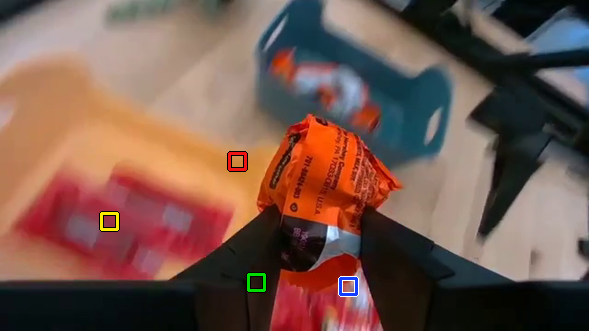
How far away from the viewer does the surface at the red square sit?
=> That's 10.4 inches.
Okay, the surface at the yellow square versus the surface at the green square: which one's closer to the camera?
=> Closer: the surface at the green square
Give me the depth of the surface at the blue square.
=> I'd estimate 10.7 inches.
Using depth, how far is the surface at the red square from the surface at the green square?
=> About 8.2 inches, straight-line.
